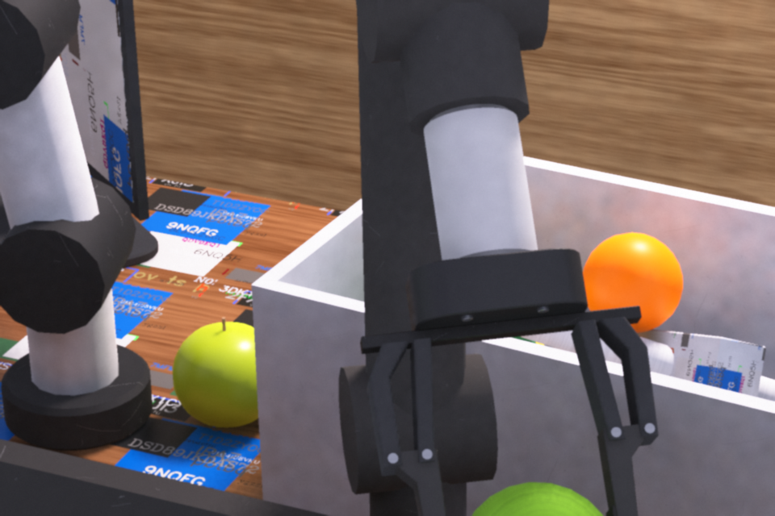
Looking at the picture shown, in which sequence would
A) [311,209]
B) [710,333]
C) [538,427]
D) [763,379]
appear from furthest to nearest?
[311,209], [710,333], [763,379], [538,427]

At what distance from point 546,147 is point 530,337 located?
74.3cm

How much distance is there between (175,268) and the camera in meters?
1.88

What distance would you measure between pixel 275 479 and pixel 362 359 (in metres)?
0.13

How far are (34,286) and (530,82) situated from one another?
0.77m

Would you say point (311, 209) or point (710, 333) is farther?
point (311, 209)

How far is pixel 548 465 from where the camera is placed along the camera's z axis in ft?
4.68

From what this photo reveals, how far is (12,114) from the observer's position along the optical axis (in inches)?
60.51

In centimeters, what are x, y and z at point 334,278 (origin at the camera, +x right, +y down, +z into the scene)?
(-3.6, 1.4, 156.3)

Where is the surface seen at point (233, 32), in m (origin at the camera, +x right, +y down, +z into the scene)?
(-0.158, -0.231, 2.341)

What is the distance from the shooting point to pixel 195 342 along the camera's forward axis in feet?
5.35

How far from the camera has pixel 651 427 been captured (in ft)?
3.28

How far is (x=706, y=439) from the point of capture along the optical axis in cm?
136.1

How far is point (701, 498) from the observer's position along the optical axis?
4.528 ft

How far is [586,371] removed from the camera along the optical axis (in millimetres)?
1018

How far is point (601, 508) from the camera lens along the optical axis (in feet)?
4.66

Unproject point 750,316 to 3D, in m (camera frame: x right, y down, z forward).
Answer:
(0.255, 0.041, 1.605)

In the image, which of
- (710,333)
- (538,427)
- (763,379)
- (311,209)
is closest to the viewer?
(538,427)

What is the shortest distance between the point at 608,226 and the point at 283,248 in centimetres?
37.2

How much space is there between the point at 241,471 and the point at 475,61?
2.092ft

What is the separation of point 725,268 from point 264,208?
0.52 m

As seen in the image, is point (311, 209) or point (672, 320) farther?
point (311, 209)

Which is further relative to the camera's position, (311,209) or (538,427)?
(311,209)
